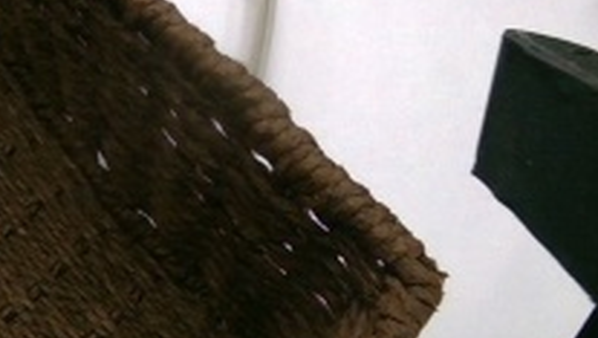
1. Between point (486,212) and point (273,247), which is further from where the shot was taken?
point (486,212)
2. Given 30 cm, is point (125,108) nearer the camera than that? Write 1 for yes and 0 for no.
1
3. What depth would a depth sensor at the camera report for point (177,82)? A rough figure will do.
approx. 15 cm
4. Work out how far point (275,241) is from the camera's viewpoint. A rough figure will do.
approx. 16 cm
